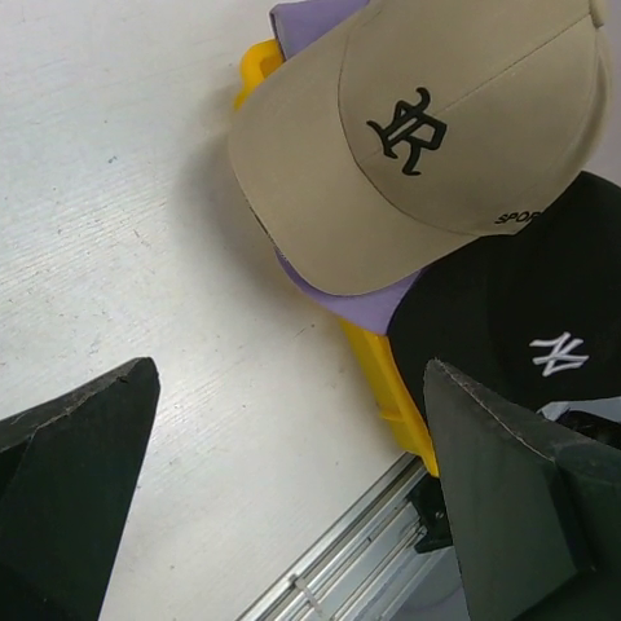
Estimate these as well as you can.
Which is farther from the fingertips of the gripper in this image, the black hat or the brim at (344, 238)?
The black hat.
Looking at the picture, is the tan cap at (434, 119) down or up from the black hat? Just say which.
Up.
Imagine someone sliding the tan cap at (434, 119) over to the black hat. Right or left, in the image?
Right.
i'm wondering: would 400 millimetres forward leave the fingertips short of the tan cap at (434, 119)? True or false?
False.
